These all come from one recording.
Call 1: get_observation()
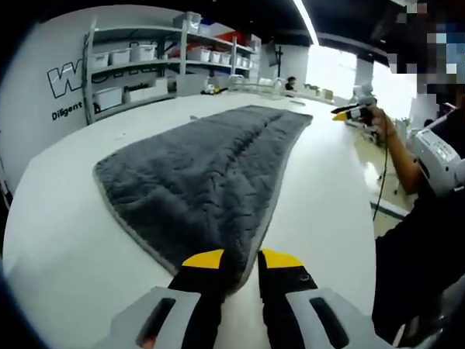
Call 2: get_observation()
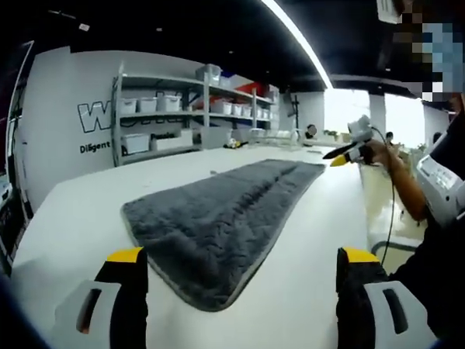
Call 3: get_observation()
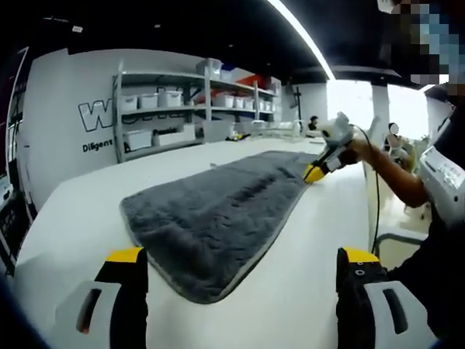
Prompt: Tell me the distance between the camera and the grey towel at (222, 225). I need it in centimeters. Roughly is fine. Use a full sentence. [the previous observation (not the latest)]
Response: The estimated depth of the grey towel at (222, 225) from the camera is 25 centimeters.

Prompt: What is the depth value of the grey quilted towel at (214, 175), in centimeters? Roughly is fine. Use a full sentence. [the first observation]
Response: In camera coordinates, the grey quilted towel at (214, 175) has a depth of 22 centimeters.

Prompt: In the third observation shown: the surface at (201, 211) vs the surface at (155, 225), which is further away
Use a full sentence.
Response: As for the surface at (201, 211) and the surface at (155, 225), the farther away is the surface at (201, 211).

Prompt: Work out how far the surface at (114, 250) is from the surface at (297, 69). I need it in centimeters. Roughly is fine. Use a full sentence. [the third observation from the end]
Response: Between the surface at (114, 250) and the surface at (297, 69), the distance is 647 centimeters.

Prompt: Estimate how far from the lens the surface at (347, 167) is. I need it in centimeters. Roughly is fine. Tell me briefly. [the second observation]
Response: The scene depth at the surface at (347, 167) is 66 centimeters.

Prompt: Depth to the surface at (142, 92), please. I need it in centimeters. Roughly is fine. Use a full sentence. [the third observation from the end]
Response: Along the camera's viewing axis, the surface at (142, 92) is 195 centimeters out.

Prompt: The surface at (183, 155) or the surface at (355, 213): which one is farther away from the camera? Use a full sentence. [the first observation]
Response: Between the surface at (183, 155) and the surface at (355, 213), the greater distance from the camera belongs to the surface at (183, 155).

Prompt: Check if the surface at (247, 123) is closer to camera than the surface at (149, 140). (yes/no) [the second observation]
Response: No

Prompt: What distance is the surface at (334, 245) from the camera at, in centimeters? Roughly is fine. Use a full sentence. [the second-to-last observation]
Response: The surface at (334, 245) appears at a camera distance of 19 centimeters.

